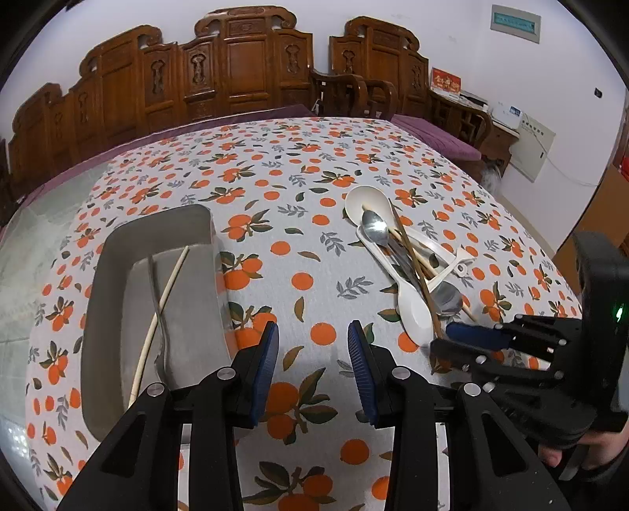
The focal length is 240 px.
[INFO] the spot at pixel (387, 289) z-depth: 0.232 m
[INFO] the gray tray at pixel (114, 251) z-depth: 0.189 m
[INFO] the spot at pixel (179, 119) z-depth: 0.907 m
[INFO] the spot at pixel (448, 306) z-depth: 0.202 m
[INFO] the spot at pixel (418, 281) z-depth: 0.229 m
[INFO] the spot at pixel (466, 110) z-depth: 0.955 m
